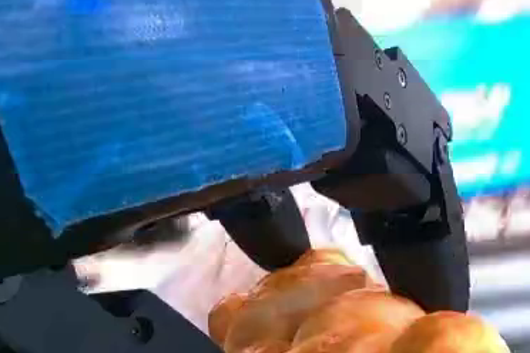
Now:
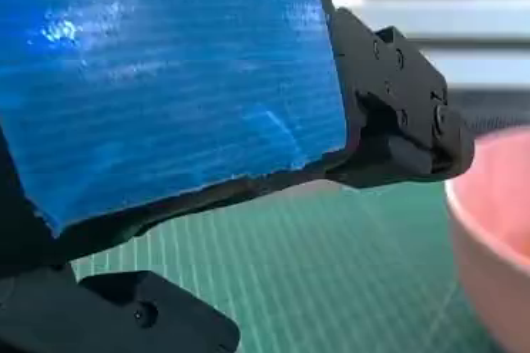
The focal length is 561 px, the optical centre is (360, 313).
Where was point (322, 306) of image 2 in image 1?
out of view
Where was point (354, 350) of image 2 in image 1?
out of view
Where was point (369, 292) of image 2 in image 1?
out of view
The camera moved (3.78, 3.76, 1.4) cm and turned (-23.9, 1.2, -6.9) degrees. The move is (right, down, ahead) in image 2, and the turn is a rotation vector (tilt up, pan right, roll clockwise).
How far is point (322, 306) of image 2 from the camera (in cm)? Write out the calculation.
Match in image 1: out of view, so can't triangulate
Estimated depth ≈ 36.2 cm
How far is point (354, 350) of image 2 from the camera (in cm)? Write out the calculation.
Match in image 1: out of view, so can't triangulate
Estimated depth ≈ 33.1 cm
